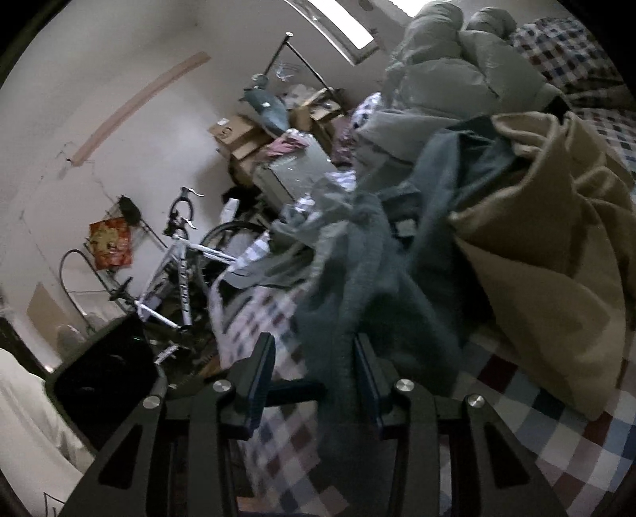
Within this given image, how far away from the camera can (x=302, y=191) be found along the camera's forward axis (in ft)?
4.576

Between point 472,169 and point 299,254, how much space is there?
346 mm

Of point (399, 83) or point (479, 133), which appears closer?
point (479, 133)

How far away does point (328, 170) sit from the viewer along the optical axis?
1435 mm

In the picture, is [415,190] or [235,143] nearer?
[415,190]

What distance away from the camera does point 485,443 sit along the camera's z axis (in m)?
0.044

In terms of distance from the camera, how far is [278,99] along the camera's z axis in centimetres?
145.2

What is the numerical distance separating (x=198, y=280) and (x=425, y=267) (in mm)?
1601

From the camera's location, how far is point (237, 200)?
175.7cm

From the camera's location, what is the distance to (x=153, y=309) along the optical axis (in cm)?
165.0

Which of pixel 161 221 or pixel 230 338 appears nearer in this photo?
pixel 230 338

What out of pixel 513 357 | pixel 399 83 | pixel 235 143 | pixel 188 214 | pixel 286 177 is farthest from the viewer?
pixel 188 214

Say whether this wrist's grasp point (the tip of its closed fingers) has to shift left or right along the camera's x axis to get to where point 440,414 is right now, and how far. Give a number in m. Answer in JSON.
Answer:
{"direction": "right", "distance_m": 0.040}

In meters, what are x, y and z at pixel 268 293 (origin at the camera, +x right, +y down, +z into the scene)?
(-0.090, 0.036, 0.481)

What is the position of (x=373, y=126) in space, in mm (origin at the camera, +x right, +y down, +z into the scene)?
(114, -280, 390)

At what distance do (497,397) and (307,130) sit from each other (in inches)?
63.37

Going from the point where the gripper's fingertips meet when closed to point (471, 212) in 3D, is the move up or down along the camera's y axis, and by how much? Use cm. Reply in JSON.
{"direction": "up", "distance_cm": 7.7}

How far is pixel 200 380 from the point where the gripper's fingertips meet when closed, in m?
0.105

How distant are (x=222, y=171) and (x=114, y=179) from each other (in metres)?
1.052

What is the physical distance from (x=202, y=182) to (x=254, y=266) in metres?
1.675

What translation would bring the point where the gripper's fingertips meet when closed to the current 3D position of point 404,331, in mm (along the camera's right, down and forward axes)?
(55, -3, 11)

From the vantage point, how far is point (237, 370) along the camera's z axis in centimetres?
8.7

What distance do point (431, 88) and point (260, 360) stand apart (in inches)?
19.53

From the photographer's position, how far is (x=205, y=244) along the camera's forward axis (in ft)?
5.165

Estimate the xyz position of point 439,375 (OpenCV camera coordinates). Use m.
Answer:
(0.080, 0.063, 0.131)

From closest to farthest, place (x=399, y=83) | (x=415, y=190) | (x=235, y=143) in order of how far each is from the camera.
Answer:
(x=415, y=190) → (x=399, y=83) → (x=235, y=143)

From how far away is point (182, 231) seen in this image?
158.1 centimetres
